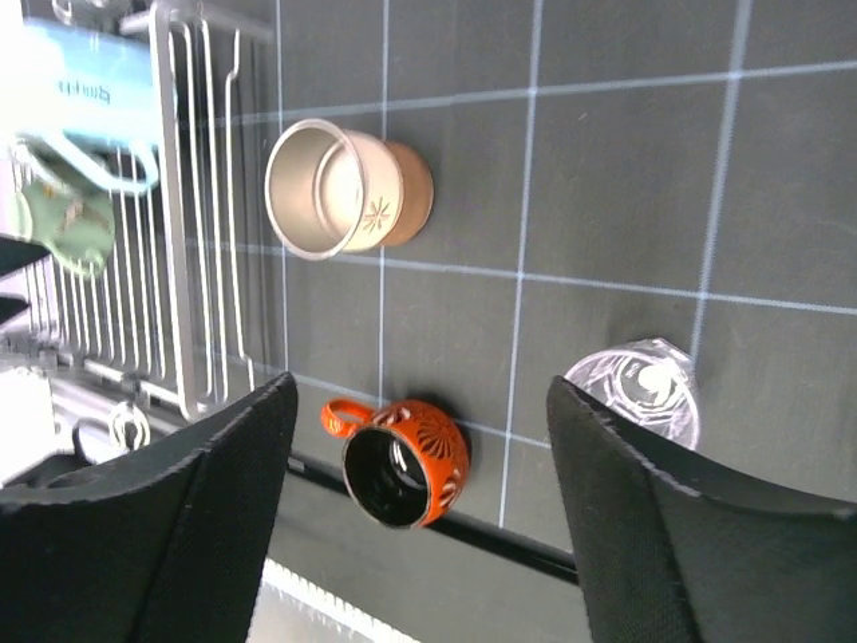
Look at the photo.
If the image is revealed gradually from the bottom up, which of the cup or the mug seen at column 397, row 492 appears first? the mug
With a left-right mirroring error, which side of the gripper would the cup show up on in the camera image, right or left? right
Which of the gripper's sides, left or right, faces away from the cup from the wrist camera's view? right
